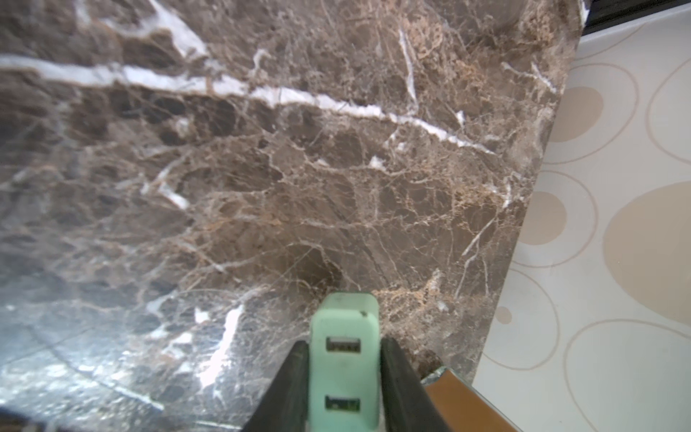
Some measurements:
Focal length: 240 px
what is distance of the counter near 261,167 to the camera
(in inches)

4.2 in.

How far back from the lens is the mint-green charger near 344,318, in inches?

3.4 in.

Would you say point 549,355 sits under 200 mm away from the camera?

No.

